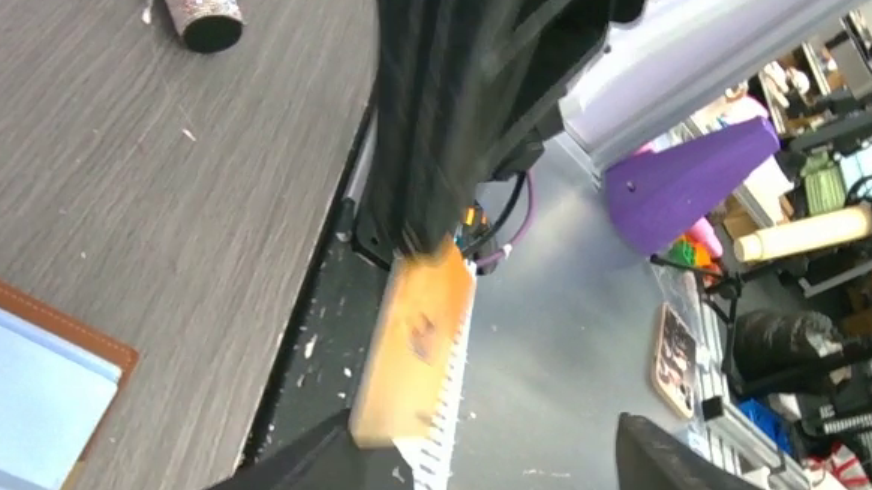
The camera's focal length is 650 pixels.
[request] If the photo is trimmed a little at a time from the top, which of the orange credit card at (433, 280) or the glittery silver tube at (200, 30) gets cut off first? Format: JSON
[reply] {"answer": "the glittery silver tube"}
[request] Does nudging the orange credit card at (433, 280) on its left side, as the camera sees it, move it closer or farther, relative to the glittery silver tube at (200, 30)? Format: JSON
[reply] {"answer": "farther"}
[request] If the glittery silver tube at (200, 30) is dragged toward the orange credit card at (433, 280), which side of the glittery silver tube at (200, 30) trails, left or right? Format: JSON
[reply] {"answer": "left"}
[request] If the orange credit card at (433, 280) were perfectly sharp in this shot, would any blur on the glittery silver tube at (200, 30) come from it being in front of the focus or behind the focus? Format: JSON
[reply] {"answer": "behind the focus"}
